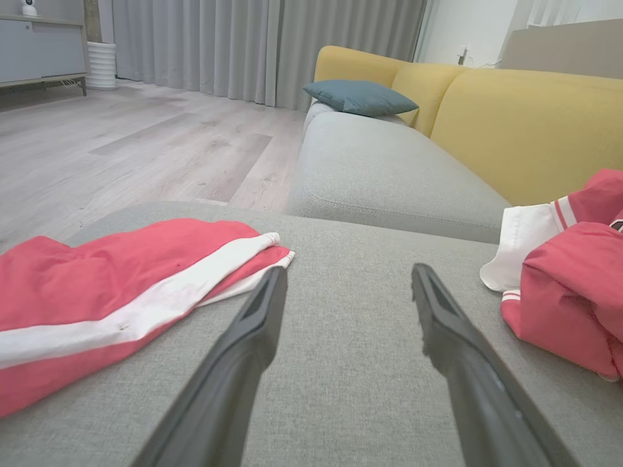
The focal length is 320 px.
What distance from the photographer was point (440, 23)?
2.600 metres

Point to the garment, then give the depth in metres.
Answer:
(607, 305), 0.190 metres

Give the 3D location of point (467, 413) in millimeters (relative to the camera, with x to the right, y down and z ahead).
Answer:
(32, 38, 61)

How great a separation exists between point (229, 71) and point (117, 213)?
11.702 feet

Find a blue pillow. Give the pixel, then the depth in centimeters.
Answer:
(360, 96), 163.0 centimeters

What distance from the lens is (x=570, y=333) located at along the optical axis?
22.1 cm

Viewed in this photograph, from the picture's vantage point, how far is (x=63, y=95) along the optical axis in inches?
100.00

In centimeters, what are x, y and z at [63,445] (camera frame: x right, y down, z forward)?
(-13.5, 11.6, 17.4)

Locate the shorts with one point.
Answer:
[81,305]

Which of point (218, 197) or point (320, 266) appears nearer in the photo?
point (320, 266)

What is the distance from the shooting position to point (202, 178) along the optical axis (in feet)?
4.946

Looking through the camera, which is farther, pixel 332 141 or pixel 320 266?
pixel 332 141

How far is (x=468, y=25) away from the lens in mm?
2024

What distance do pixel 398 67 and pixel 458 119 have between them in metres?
1.608

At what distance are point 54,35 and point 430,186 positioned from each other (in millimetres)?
2762

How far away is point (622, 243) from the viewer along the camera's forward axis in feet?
0.720

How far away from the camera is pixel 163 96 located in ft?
10.039

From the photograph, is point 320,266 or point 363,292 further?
point 320,266

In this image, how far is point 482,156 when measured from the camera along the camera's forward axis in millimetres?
1029

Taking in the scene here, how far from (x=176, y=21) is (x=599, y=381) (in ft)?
13.717
